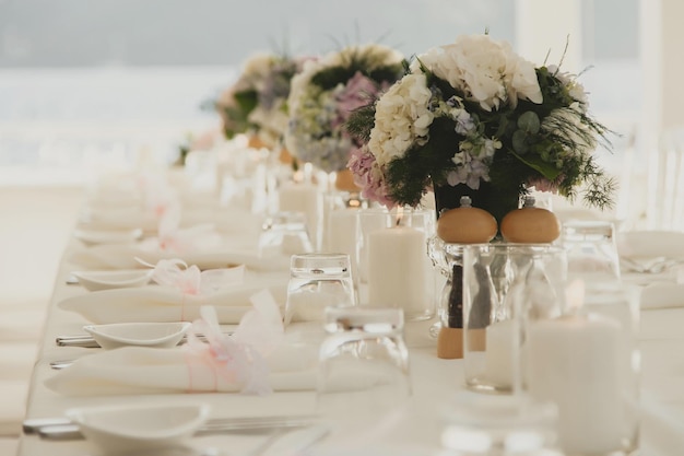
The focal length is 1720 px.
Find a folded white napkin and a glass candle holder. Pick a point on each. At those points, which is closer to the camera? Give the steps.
Folded white napkin: pixel (175, 373), depth: about 144.3 cm
Glass candle holder: pixel (398, 260), depth: about 185.1 cm
Compare the depths: 144.3 < 185.1
Closer to the camera: folded white napkin
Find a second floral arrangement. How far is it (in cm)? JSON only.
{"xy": [335, 101], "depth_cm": 275.0}
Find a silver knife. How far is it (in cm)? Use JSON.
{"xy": [207, 429], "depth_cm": 132.6}
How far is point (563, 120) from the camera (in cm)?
167.1
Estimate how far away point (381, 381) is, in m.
1.311
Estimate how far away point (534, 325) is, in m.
1.252
